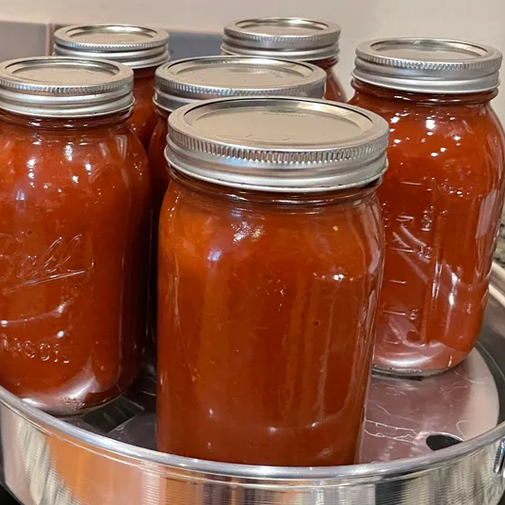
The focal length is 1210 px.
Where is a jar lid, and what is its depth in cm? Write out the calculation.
Position in the image: (278, 143)
Edge pixels: (169, 139), (384, 149)
Size in pixels = √((384 - 169)² + (149 - 139)²) = 215 px
Real size ≈ 9.3 cm
Distance = focal length × real size / size in pixels = 1210 × 9.3 / 215 = 52.3 cm
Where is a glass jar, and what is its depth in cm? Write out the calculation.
Position in the image: (269, 280)
Edge pixels: (255, 463), (281, 98)
Size in pixels = √((281 - 255)² + (463 - 98)²) = 366 px
Real size ≈ 16.4 cm
Distance = focal length × real size / size in pixels = 1210 × 16.4 / 366 = 54.2 cm
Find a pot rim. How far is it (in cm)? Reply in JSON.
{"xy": [235, 469], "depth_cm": 52.2}
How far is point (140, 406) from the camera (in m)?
0.652
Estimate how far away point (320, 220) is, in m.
0.526
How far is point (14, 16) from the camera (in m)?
1.016
